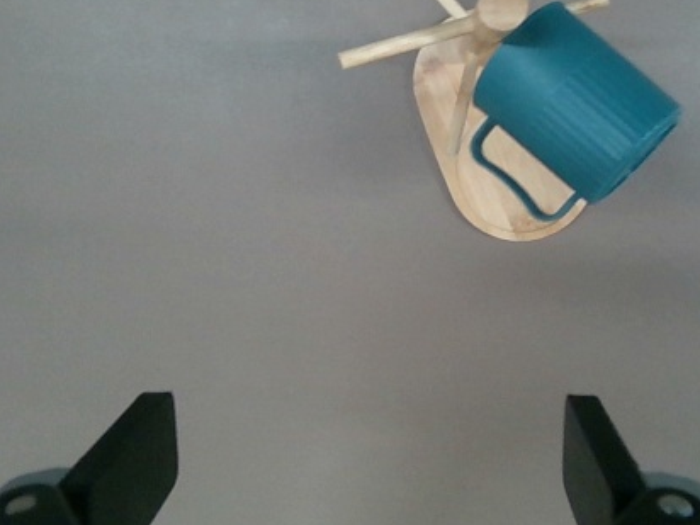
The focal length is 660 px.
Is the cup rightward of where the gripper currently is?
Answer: Yep
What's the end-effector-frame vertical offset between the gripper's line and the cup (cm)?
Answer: up 8.6
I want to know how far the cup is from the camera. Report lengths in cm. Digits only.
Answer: 34.9
